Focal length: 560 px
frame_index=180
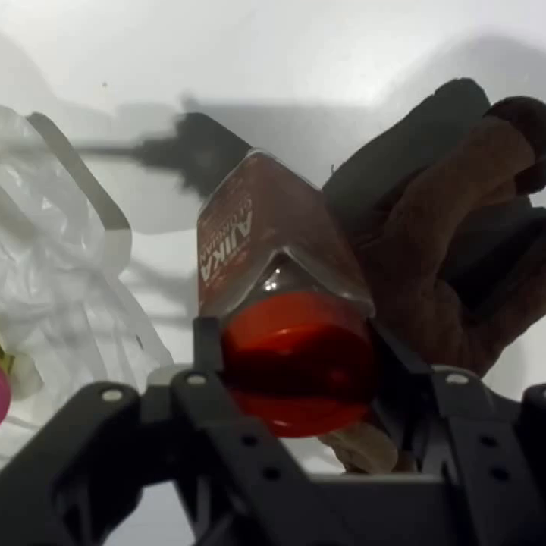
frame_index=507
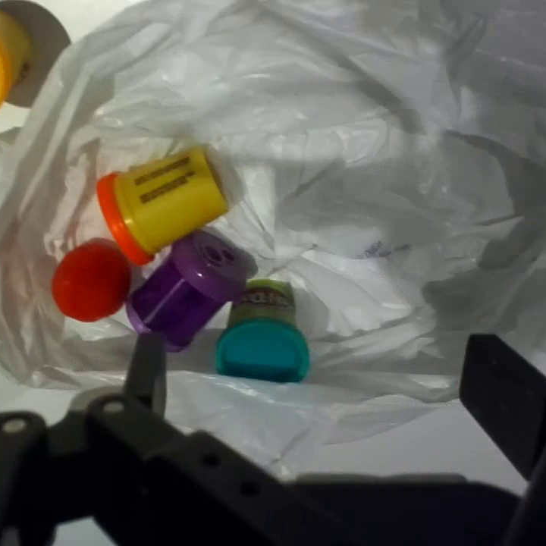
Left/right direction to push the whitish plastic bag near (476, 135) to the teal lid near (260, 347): left.
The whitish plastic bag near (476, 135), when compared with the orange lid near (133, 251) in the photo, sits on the right.
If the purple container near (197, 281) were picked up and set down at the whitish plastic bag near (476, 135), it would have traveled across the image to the right.
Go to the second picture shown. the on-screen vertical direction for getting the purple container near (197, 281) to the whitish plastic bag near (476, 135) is up
